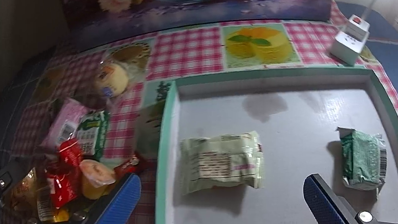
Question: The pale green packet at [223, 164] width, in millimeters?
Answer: 53 mm

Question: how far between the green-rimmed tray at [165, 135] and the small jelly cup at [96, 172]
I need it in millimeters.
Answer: 96 mm

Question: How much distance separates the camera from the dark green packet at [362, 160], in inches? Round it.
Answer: 6 in

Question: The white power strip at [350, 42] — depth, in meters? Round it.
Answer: 0.26 m

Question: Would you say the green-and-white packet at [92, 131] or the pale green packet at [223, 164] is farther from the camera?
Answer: the green-and-white packet

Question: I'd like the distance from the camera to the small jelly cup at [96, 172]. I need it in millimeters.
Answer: 188 mm

